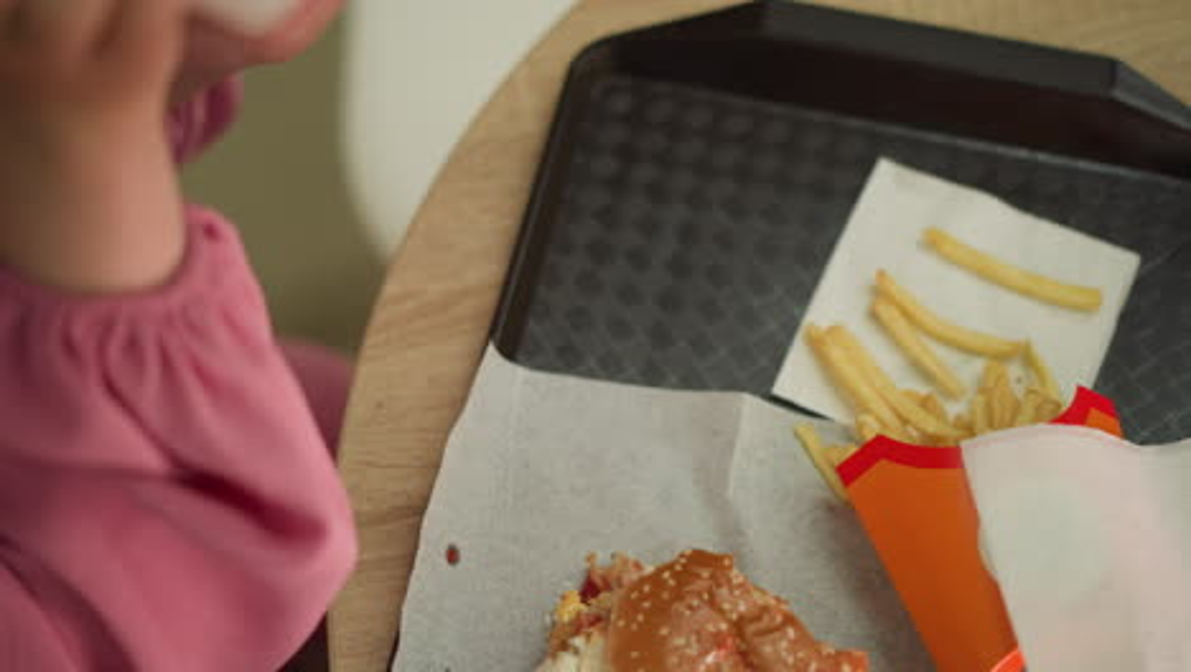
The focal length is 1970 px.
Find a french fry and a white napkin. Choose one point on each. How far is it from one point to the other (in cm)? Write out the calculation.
French fry: at (1014, 273), depth ≈ 80.7 cm
White napkin: at (955, 286), depth ≈ 81.4 cm
Difference in the image plane ≈ 2.3 cm
Depth difference = 81.4 − 80.7 = 0.7 cm
Total distance = √(difference in the image plane² + depth difference²) = √(2.3² + 0.7²) = 2.4 cm
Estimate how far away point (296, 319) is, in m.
0.995
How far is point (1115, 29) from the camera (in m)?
0.842
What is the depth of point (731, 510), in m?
0.766
